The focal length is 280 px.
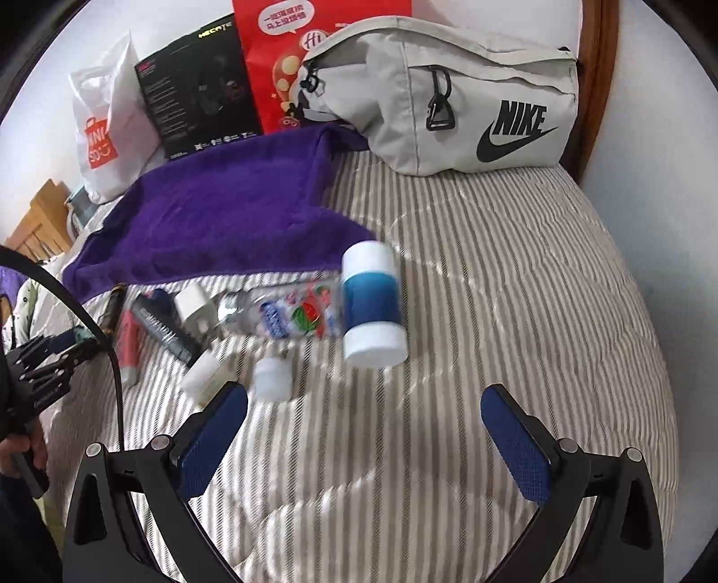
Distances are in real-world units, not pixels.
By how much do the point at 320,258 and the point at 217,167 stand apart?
0.846 feet

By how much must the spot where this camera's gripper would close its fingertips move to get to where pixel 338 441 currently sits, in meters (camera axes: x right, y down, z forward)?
(-0.016, 0.041, 0.014)

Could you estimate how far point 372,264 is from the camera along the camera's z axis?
0.551 ft

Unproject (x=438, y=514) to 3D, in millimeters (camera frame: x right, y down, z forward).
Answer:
(41, 116, 116)

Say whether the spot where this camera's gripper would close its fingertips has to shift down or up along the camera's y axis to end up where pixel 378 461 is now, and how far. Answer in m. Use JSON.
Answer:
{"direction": "down", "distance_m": 0.051}

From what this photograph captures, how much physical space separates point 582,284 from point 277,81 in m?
0.433

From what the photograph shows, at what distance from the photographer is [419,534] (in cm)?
11.0

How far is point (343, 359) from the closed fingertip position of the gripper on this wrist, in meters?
0.044

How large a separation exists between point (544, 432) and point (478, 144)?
270mm

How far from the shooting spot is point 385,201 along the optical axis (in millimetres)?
254

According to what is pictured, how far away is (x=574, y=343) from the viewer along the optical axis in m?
0.163

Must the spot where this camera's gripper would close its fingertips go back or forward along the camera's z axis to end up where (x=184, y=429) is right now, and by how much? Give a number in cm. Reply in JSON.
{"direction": "back", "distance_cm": 6.2}

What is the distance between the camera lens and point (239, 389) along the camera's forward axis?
9.8 cm

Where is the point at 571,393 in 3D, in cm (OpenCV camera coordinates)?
(14.3, 6.2, 14.4)

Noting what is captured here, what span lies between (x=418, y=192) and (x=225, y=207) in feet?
0.683

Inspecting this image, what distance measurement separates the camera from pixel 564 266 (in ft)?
0.667

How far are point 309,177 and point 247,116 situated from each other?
244 mm

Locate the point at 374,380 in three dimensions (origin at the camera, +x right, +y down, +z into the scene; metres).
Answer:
(0.006, 0.046, 0.162)

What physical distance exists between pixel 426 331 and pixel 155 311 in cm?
20.3

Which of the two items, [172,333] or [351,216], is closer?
[172,333]

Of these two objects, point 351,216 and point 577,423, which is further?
point 351,216

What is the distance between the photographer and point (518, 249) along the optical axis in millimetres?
213

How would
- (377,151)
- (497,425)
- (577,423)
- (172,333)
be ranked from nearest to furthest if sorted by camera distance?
1. (497,425)
2. (577,423)
3. (172,333)
4. (377,151)

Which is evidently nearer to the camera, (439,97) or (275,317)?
(275,317)

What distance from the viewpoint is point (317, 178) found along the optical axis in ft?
0.741

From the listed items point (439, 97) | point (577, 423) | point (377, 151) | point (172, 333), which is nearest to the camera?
point (577, 423)

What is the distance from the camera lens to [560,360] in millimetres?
158
